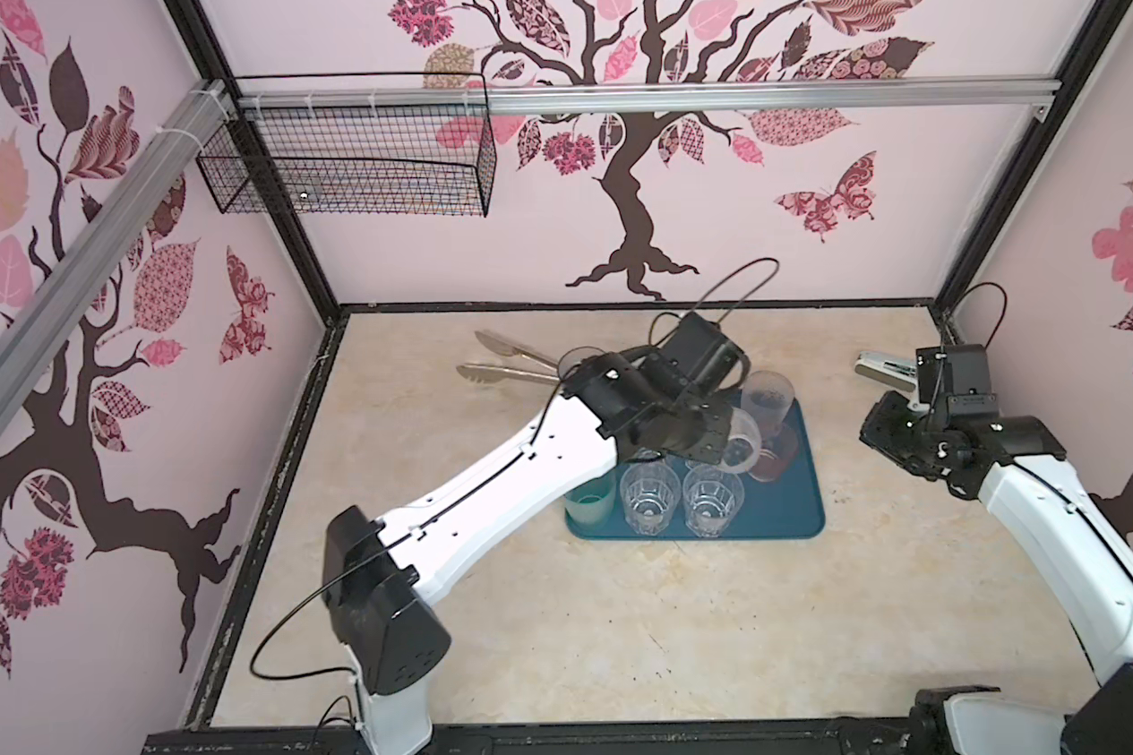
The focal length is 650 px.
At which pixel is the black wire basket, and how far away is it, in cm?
(307, 140), 95.2 cm
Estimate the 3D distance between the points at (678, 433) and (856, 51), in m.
0.666
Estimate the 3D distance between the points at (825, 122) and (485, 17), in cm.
52.7
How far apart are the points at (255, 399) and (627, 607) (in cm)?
64.6
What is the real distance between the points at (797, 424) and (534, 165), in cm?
60.0
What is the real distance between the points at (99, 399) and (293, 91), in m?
0.489
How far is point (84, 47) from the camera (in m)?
0.672
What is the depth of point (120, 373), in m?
0.748
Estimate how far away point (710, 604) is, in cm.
88.3
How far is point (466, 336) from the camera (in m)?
1.193
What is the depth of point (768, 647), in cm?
84.8
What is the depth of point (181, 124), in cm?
81.6
